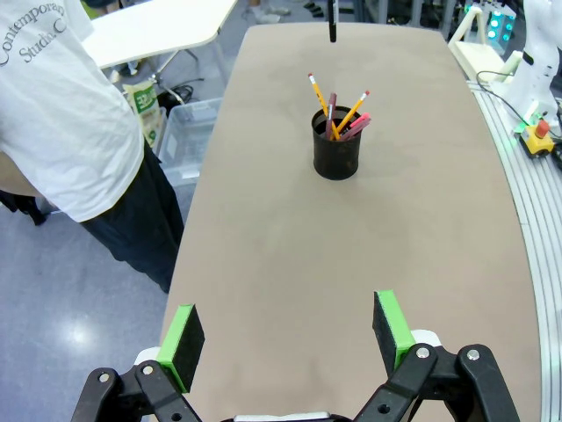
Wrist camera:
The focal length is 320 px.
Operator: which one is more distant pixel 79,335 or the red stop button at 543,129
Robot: pixel 79,335
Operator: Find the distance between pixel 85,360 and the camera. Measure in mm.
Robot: ~1291 millimeters
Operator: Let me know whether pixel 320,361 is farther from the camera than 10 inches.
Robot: yes
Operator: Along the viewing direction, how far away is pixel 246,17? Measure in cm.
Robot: ~282.2 centimeters
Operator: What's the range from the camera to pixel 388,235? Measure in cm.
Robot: ~49.1 centimeters
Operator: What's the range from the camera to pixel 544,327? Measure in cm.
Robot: ~48.9 centimeters
